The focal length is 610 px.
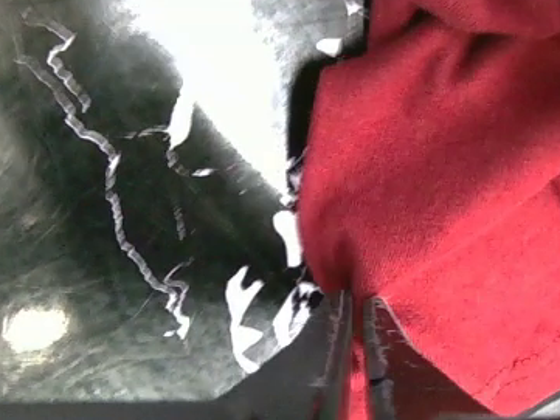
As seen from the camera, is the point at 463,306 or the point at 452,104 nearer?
the point at 452,104

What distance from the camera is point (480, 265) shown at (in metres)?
0.155

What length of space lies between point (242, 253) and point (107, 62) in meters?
0.049

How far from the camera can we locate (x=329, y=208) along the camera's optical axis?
0.138 metres

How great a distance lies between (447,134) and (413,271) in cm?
3.3

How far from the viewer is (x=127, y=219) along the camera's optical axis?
12.8 centimetres

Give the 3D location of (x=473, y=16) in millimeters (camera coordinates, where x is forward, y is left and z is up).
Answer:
(118, -39, 39)

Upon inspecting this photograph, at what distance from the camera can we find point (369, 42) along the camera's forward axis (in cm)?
12.8

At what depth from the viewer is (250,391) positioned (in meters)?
0.088

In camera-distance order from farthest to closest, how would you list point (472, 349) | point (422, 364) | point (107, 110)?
1. point (472, 349)
2. point (107, 110)
3. point (422, 364)

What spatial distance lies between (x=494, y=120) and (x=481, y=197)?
0.018 meters

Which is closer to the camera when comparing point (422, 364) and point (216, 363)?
point (422, 364)

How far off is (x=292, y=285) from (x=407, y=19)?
0.217 feet

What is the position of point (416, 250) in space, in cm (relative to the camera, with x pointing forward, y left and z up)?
(13.5, -3.1, -0.9)

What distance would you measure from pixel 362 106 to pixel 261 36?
0.025 meters

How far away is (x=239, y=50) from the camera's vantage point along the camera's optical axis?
122 mm

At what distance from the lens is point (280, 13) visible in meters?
0.122

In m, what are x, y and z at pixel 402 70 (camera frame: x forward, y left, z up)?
(0.128, -0.026, 0.030)

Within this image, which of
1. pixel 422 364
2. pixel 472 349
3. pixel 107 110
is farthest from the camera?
pixel 472 349

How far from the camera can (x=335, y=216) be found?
0.139 m

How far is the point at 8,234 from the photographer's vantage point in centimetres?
12.2

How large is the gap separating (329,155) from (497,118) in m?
0.039

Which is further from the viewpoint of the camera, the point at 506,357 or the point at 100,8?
the point at 506,357
